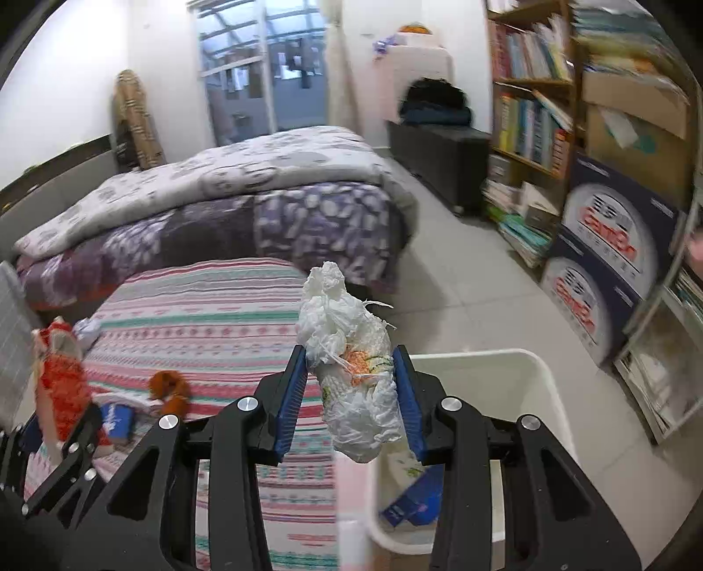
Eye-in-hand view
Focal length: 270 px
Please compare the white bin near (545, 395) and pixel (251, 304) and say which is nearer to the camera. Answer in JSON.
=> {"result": "white bin near (545, 395)"}
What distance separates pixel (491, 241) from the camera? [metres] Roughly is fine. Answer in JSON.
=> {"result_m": 1.01}
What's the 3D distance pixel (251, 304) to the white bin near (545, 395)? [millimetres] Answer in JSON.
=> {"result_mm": 436}
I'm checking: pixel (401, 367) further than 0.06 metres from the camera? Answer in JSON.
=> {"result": true}
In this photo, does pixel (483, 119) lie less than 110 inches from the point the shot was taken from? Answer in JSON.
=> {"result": true}
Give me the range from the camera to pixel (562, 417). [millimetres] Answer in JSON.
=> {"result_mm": 208}
